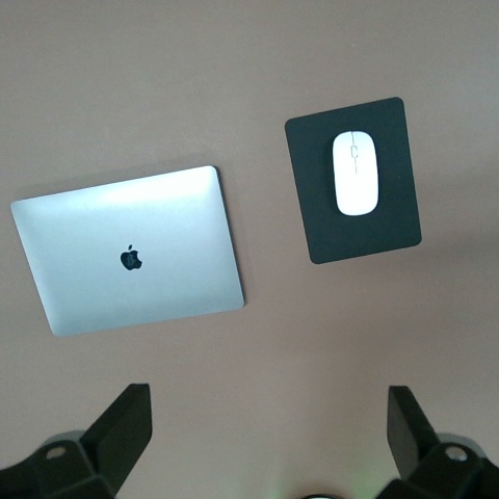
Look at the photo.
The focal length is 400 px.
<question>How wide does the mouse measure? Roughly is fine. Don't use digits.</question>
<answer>Six centimetres</answer>
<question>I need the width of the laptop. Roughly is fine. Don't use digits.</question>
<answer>Twenty-one centimetres</answer>
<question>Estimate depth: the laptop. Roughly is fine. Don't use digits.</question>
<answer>Fifty-eight centimetres</answer>
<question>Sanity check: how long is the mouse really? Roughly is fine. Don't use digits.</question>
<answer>Eleven centimetres</answer>
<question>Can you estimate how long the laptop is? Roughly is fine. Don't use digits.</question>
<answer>Thirty centimetres</answer>
